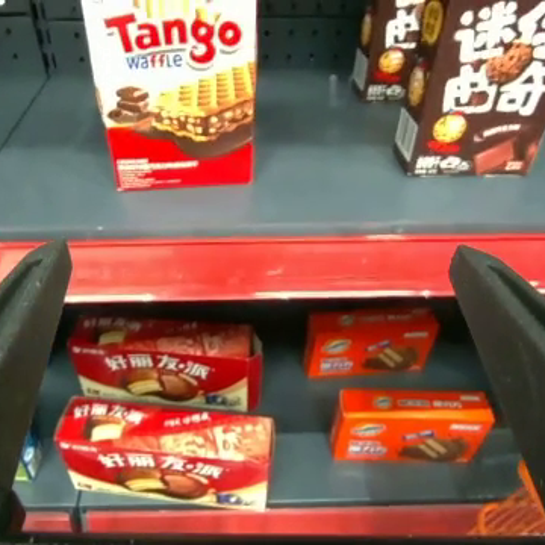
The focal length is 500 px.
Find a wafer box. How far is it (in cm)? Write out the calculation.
Position in the image: (171, 91)
Edge pixels: (97, 95), (255, 95)
Span in pixels = 255 - 97 = 158 px
Real span ≈ 10.4 cm
Distance from the camera = focal length × real span / span in pixels = 500 × 10.4 / 158 = 32.9 cm
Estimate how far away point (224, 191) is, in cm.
36.7
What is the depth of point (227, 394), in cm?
66.7
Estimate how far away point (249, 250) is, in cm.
33.4
